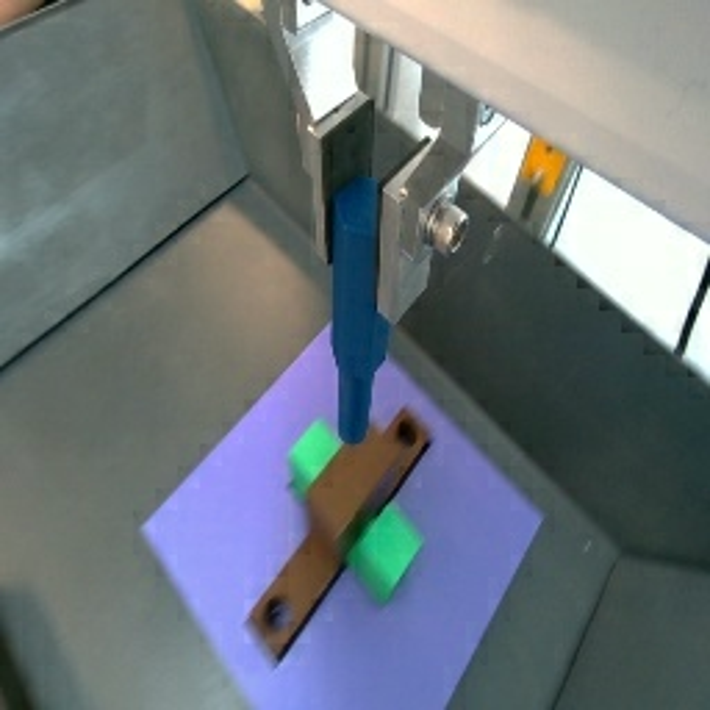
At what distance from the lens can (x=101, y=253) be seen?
487 mm

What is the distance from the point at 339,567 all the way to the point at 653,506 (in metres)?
0.27

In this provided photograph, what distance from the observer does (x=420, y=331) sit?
18.82 inches

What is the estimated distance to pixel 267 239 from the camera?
53.9 cm

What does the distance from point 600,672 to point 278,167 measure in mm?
501

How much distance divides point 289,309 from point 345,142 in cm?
37.2

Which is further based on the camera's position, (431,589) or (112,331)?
(112,331)

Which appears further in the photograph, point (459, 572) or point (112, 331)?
point (112, 331)

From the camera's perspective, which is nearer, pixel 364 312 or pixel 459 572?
pixel 364 312

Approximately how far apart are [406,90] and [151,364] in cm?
36.2

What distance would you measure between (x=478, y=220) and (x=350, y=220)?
0.29 meters

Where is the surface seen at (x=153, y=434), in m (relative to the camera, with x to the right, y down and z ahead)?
(-0.192, 0.059, 0.427)

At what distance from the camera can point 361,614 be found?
320 mm

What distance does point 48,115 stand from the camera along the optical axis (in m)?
0.46

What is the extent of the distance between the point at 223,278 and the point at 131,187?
133 millimetres

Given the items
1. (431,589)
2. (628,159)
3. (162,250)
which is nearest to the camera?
(628,159)

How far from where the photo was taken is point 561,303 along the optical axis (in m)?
0.36

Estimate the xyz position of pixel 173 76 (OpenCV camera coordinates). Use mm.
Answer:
(-212, -254, 522)

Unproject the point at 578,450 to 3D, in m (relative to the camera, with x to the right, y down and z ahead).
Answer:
(0.213, 0.067, 0.397)

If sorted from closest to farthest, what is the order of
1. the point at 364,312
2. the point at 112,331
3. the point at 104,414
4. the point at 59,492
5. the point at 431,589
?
the point at 364,312 < the point at 431,589 < the point at 59,492 < the point at 104,414 < the point at 112,331

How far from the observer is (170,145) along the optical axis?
52.5 cm

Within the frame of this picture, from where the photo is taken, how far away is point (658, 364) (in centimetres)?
32.9

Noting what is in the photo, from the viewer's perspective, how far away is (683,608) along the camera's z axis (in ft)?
1.11
